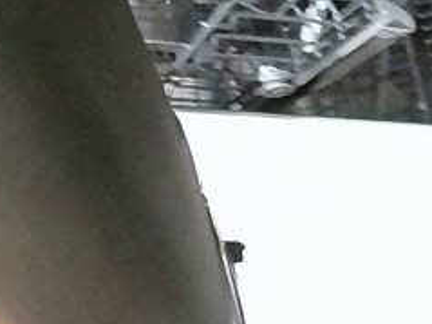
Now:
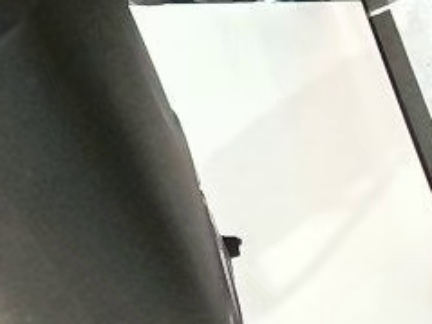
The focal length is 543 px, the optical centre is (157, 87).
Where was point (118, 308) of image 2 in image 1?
on the gripper
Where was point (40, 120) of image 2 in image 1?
on the gripper
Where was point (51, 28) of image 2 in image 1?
on the gripper
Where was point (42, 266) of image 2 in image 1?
on the gripper
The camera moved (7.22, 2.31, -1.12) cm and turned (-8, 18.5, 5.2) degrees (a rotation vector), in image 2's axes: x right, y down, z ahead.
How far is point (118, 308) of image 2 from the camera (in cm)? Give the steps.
In image 1: it moves with the camera, so can't triangulate
Estimated depth ~ 7.4 cm
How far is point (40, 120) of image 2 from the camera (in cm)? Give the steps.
In image 1: it moves with the camera, so can't triangulate
Estimated depth ~ 5.7 cm
